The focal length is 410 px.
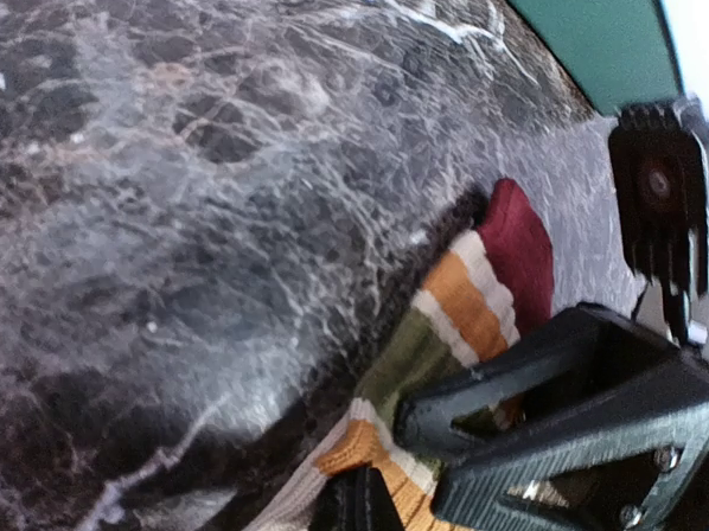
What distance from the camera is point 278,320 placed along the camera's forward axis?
88 mm

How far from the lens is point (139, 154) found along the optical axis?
68mm

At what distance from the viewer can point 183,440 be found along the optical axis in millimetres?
72

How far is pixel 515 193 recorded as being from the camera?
0.483 ft

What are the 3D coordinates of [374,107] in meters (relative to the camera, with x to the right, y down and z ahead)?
(0.006, -0.045, 0.110)

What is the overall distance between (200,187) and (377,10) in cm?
8.5

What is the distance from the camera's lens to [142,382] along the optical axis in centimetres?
6.7

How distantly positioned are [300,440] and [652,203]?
0.113 m

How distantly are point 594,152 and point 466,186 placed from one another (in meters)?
0.211

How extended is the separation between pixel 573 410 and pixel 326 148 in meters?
0.088

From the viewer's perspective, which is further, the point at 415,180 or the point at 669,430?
the point at 415,180

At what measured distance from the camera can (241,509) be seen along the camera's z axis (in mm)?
79

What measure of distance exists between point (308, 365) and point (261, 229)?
3.3 centimetres

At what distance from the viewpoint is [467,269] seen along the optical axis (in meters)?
0.125

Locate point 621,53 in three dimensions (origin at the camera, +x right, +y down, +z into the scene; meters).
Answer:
(0.168, -0.132, 0.193)

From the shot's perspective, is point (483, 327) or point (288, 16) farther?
point (483, 327)

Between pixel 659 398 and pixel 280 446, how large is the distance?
94mm

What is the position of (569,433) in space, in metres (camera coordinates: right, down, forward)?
(0.049, 0.037, 0.078)

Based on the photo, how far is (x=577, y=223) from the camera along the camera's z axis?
23.1 cm

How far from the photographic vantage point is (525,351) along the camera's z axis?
11.1 centimetres

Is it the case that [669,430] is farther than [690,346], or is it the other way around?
[690,346]
